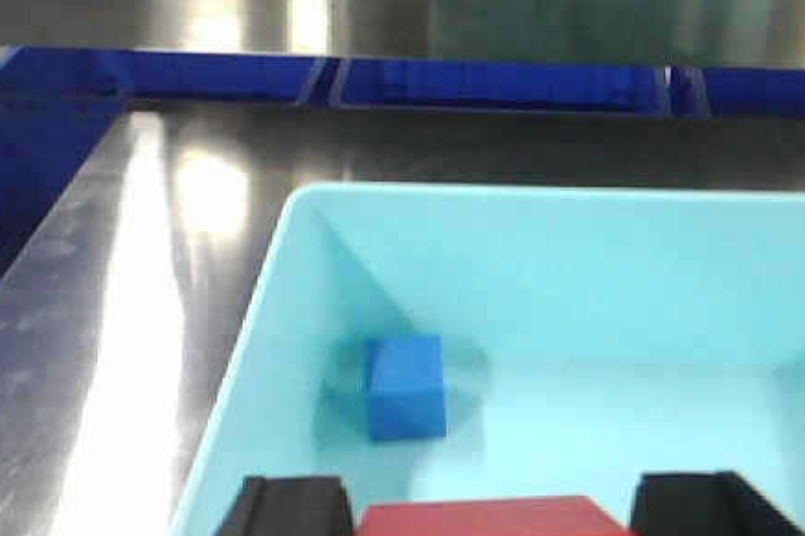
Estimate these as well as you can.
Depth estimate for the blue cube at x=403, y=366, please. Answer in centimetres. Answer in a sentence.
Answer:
Measured from the camera, the blue cube at x=403, y=366 is 39.8 cm away.
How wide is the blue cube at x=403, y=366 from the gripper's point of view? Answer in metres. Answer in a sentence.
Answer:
The width across the blue cube at x=403, y=366 works out to 0.034 m.
